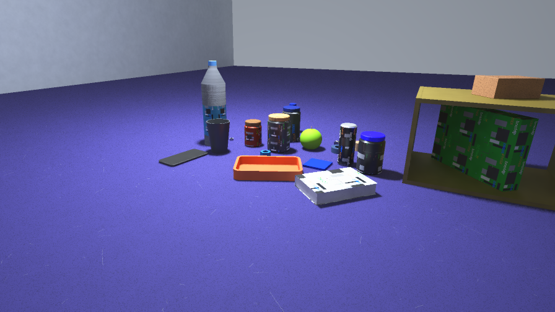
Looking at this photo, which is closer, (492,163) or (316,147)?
(492,163)

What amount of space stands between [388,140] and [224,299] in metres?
1.050

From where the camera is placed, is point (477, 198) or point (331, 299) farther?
point (477, 198)

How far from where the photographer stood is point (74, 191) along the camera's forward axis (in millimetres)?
821

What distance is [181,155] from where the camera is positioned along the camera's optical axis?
3.525 ft

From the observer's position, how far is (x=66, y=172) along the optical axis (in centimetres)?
94.0

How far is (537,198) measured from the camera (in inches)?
31.77

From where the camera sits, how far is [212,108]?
1153 millimetres

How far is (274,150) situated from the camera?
1.136 meters

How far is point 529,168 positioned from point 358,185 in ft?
2.082

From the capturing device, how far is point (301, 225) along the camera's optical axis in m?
0.686

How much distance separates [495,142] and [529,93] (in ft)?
0.535

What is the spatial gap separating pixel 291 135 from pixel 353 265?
2.458 feet

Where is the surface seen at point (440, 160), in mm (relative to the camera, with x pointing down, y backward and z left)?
(13, -1051, -542)

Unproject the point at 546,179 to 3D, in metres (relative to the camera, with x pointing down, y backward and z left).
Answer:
(0.068, -0.929, -0.792)

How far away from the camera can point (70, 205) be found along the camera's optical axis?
75.0cm

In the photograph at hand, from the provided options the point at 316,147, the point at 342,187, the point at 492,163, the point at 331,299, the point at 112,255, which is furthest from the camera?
the point at 316,147

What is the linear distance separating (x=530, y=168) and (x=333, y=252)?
0.832 metres

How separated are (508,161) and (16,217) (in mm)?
1187

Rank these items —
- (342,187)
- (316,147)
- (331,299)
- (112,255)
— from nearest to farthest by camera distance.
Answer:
1. (331,299)
2. (112,255)
3. (342,187)
4. (316,147)

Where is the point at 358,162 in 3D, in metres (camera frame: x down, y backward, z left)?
(0.020, -0.974, -0.250)

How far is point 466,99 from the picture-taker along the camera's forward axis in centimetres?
81.6
